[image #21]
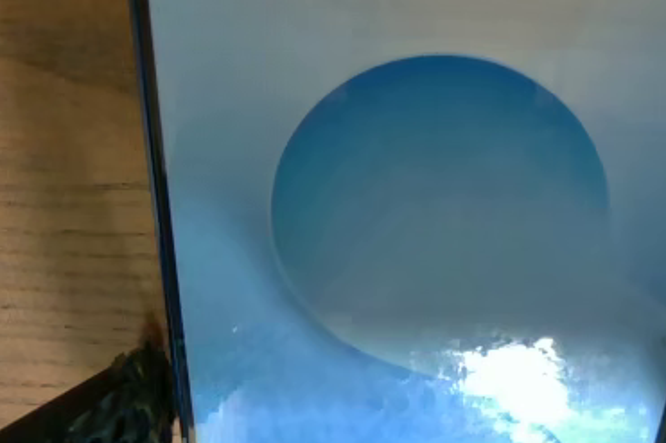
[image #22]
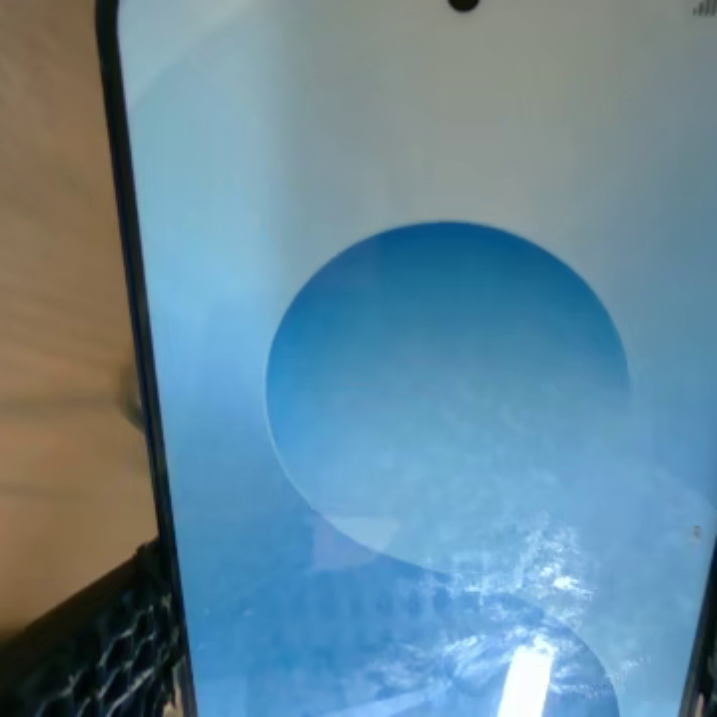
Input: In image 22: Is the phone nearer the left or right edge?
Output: right
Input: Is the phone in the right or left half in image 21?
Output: right
